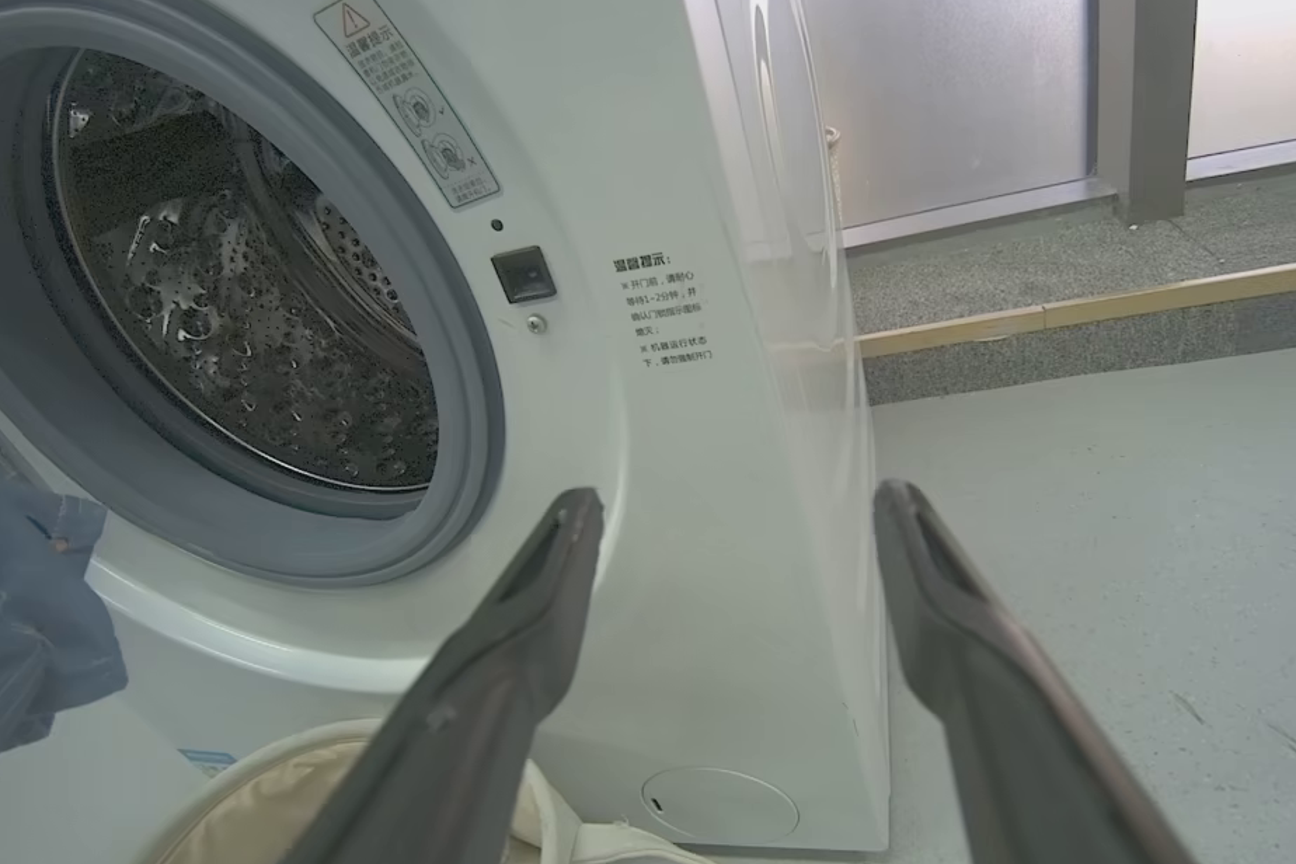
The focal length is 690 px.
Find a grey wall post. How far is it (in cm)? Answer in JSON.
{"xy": [1149, 83], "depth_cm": 99.1}
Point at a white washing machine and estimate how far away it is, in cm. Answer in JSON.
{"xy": [270, 111], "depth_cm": 26.6}
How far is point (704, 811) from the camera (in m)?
0.48
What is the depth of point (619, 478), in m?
0.33
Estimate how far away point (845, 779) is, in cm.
43.2
